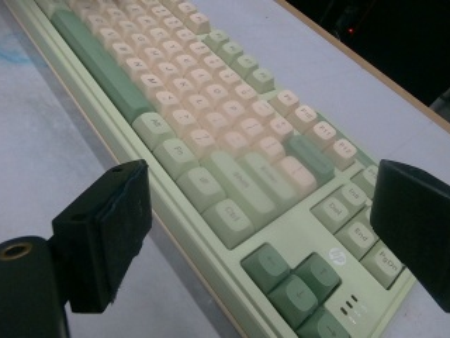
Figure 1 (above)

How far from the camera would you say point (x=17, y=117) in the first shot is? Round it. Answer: 0.19m.
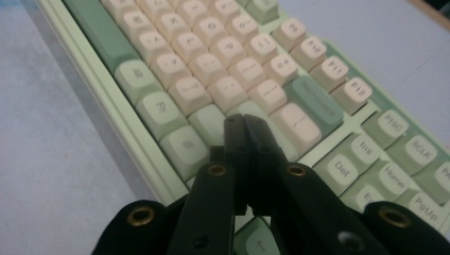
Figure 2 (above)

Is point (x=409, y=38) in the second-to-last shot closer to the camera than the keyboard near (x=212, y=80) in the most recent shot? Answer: No.
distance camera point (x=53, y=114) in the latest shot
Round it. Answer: 0.13m.
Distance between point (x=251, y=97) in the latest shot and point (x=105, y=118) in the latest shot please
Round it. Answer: 0.09m.
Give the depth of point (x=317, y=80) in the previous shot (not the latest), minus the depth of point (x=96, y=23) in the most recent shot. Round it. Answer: 0.23m.
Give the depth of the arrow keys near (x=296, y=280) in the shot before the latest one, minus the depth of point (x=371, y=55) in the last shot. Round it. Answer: -0.09m.
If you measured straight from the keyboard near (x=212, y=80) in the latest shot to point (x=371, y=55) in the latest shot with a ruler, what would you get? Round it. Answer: 0.19m.
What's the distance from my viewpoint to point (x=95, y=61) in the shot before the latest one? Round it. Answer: 0.20m.
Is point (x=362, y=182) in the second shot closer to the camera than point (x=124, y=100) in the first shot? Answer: Yes.
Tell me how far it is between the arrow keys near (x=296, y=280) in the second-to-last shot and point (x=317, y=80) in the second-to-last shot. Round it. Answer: 0.28m.
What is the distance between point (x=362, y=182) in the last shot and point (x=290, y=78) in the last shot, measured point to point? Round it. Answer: 0.07m.
